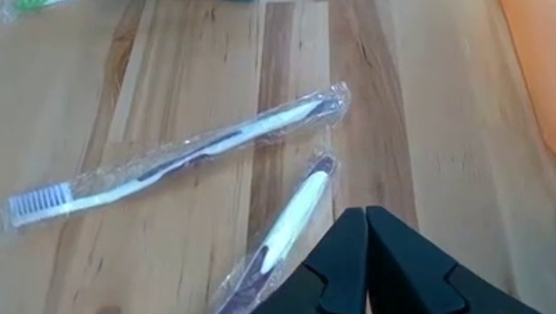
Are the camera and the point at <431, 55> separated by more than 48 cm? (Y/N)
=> N
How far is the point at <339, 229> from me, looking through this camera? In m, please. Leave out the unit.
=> 0.089
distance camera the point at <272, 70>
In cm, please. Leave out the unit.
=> 28.6
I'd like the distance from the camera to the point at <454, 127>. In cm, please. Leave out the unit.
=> 25.0
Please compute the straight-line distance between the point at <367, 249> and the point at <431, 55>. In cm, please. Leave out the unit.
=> 22.9
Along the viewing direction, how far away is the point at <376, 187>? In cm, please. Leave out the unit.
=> 23.7
